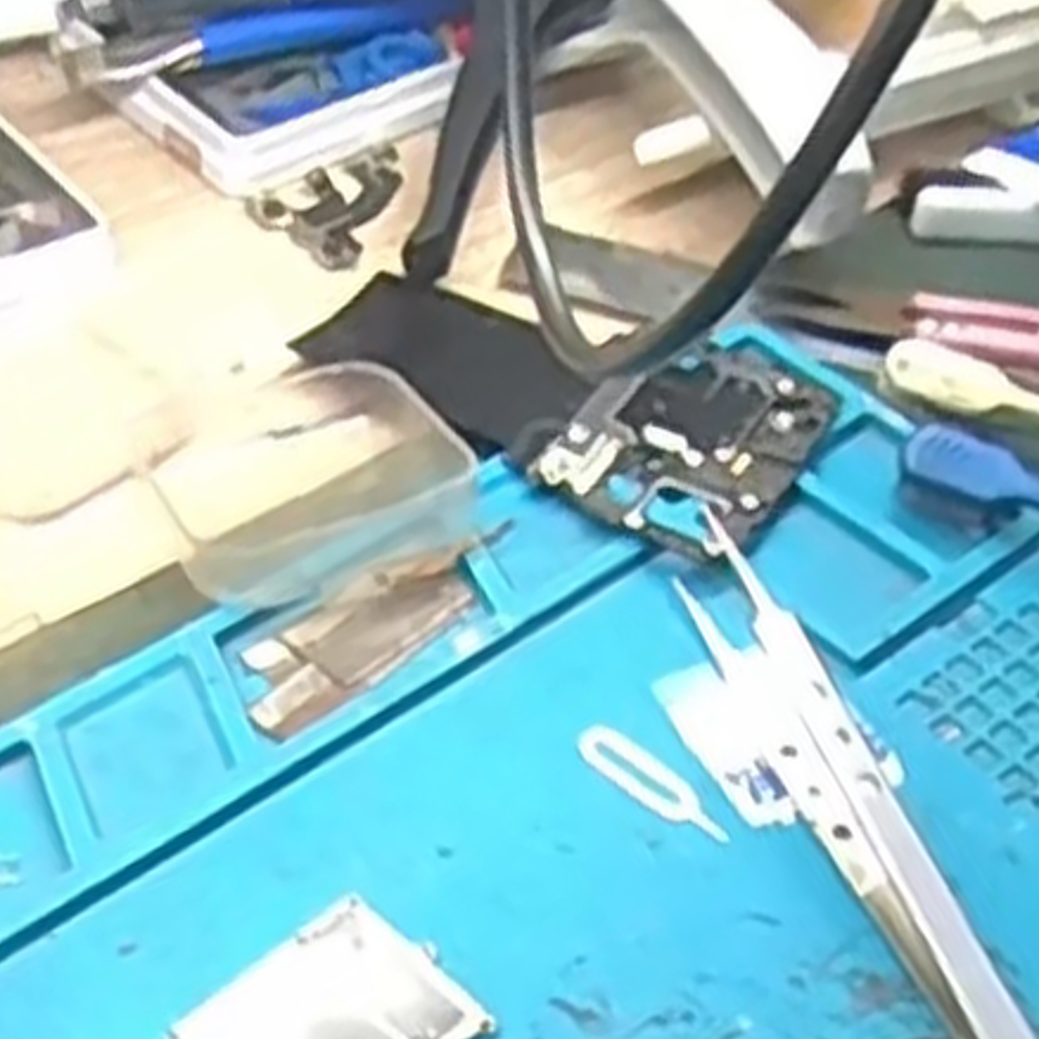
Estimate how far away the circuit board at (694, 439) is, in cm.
39.6
